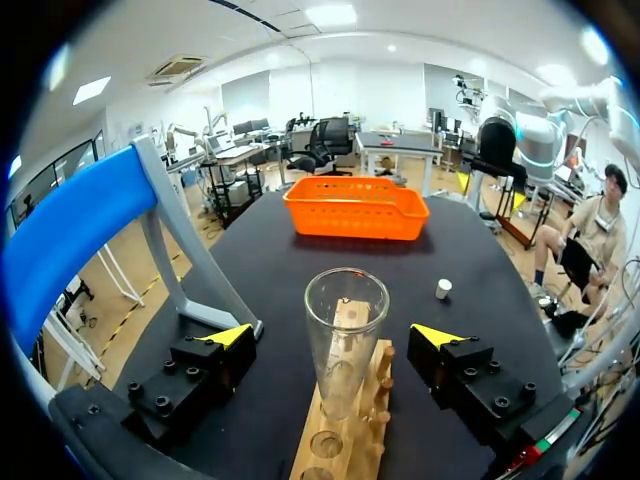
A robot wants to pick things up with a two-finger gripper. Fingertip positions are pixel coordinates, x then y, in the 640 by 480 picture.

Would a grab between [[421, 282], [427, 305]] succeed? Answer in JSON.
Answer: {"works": false, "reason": "misses"}

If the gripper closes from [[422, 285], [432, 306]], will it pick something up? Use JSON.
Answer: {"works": false, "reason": "misses"}

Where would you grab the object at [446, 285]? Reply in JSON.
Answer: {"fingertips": [[429, 288], [452, 298]]}

